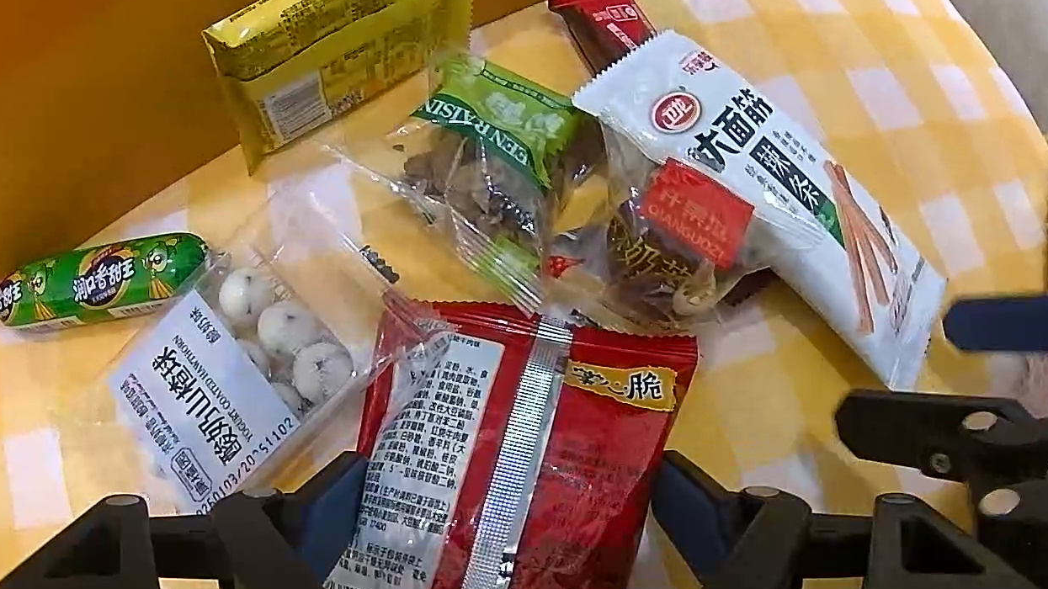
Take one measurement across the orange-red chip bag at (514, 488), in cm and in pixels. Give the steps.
True size ≈ 6.3 cm
Opposite edges: (370, 458), (646, 517)
Size in pixels = √((646 − 370)² + (517 − 458)²) = 282 px
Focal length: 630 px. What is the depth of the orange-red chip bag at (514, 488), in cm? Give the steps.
Distance = focal length × true size / size in pixels = 630 × 6.3 / 282 = 14.1 cm
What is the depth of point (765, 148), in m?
0.179
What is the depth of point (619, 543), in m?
0.131
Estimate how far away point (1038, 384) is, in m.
0.179
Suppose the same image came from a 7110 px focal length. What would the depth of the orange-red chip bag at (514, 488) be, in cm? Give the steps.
Distance = focal length × true size / size in pixels = 7110 × 6.3 / 282 = 158.8 cm
